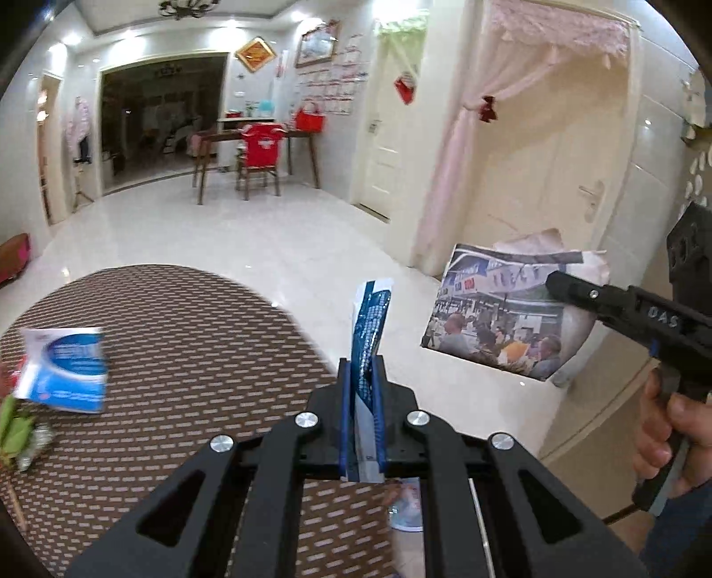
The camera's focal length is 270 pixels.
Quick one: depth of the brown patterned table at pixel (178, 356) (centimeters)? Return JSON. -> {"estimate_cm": 21.1}
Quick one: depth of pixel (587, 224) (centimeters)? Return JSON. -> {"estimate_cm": 111.4}
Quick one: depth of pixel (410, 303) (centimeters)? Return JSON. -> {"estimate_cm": 160.5}
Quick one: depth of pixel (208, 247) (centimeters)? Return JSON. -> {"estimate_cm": 179.1}
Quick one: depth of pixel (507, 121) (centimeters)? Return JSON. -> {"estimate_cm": 126.8}
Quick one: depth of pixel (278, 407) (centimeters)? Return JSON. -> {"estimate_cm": 19.7}
